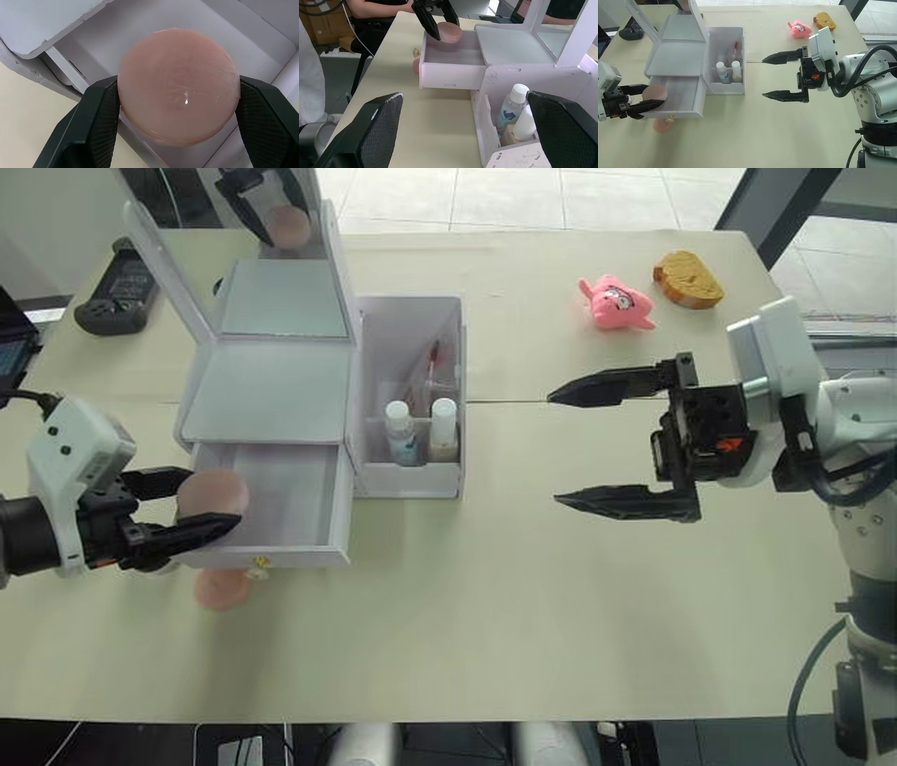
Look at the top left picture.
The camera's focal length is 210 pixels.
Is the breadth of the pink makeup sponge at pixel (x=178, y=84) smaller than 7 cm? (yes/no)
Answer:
yes
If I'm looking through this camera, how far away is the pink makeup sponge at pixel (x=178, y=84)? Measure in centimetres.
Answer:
~8.6 cm
